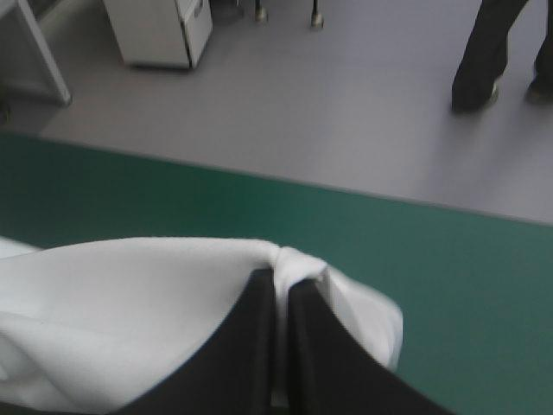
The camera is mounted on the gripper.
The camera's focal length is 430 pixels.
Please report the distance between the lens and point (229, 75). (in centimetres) 225 cm
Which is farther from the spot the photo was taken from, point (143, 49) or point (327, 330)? point (143, 49)
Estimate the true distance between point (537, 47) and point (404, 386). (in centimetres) 268 cm
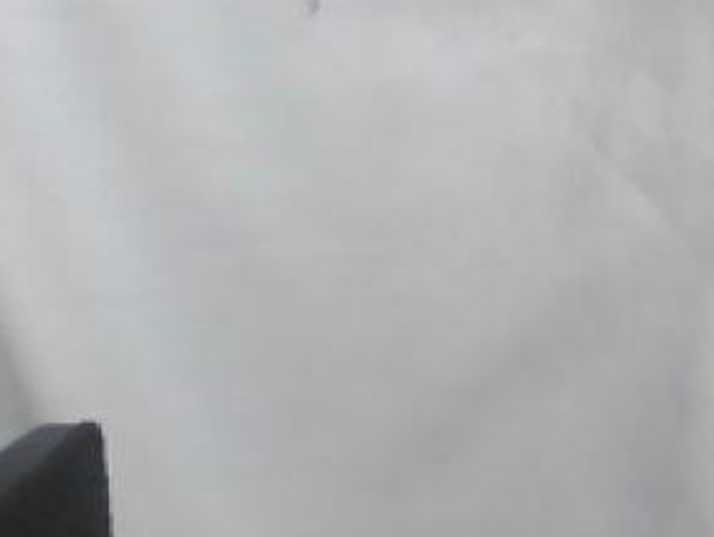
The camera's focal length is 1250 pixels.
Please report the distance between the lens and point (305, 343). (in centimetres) 23 cm
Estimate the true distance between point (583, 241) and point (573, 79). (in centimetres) 3 cm
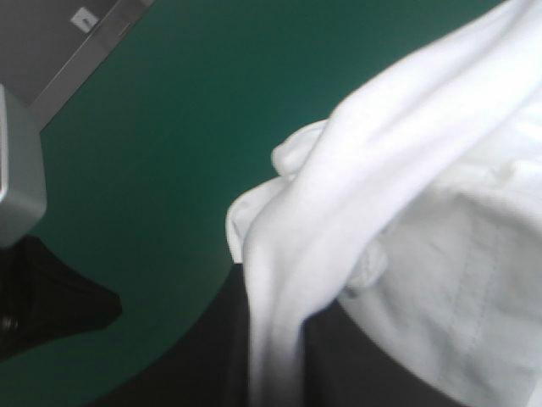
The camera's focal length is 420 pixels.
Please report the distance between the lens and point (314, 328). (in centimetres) 8 cm
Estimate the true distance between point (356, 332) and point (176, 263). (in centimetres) 31 cm
